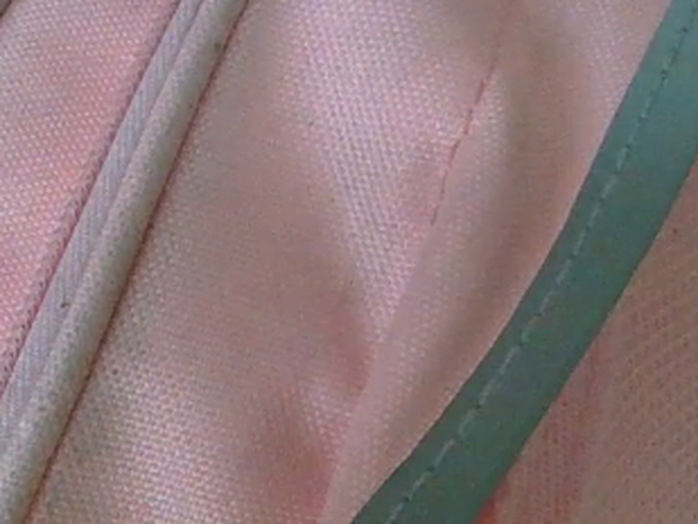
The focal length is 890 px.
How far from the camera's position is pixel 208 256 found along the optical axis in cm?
11.8

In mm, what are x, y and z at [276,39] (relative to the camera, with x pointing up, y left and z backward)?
(32, 11, -129)

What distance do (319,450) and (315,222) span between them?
0.031m

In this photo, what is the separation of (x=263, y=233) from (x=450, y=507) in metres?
0.054

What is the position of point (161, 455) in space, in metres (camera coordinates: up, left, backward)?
(-0.025, 0.024, -0.110)

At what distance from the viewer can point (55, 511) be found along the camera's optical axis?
0.108 m

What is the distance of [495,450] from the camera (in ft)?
0.260

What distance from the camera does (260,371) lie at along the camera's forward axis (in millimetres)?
114

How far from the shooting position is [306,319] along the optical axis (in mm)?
118

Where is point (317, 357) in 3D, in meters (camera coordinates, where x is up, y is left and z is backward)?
(-0.013, 0.004, -0.116)

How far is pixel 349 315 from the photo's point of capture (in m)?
0.118

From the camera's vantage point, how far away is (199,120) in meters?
0.124

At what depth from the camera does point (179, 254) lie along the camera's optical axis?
11.8 centimetres

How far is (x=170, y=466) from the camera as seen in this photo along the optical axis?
10.9 centimetres
